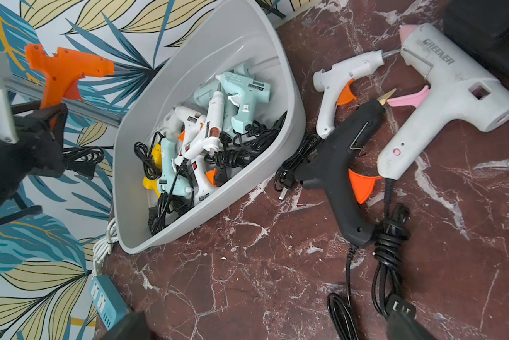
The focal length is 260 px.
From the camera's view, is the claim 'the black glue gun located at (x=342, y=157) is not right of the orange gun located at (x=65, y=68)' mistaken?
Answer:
yes
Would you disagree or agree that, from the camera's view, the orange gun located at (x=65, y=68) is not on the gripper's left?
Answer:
disagree
